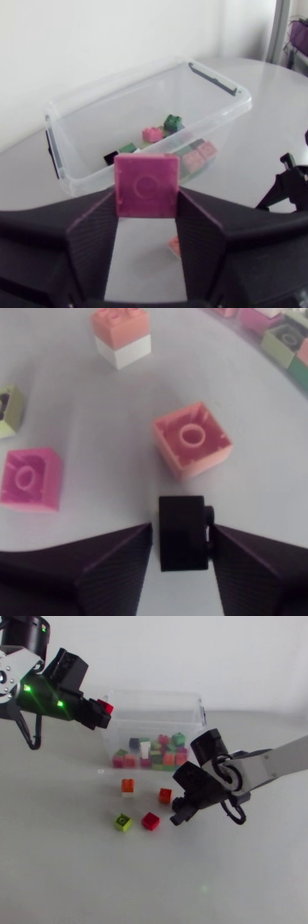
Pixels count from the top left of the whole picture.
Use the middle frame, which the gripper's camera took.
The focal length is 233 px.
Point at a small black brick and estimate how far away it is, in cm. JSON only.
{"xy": [184, 532], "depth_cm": 9.7}
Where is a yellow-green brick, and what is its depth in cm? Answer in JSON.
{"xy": [0, 411], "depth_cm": 11.6}
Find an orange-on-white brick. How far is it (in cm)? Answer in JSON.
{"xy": [121, 332], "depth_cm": 13.2}
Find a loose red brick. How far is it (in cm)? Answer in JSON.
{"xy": [193, 441], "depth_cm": 12.2}
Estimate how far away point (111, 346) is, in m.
0.139
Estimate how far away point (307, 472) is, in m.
0.139
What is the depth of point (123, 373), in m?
0.157
